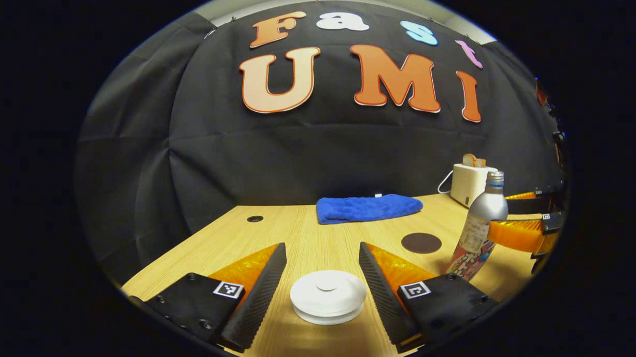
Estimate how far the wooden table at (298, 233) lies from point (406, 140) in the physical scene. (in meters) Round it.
Just about 0.51 m.
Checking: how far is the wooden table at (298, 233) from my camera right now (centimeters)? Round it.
It's 40 cm away.
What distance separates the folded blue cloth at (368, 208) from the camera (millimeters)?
Looks like 495 mm.
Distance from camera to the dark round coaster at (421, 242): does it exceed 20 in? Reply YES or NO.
NO
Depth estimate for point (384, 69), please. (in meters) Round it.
Point (384, 69) sits about 0.44 m away.
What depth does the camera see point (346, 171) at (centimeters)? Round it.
Its depth is about 59 cm.
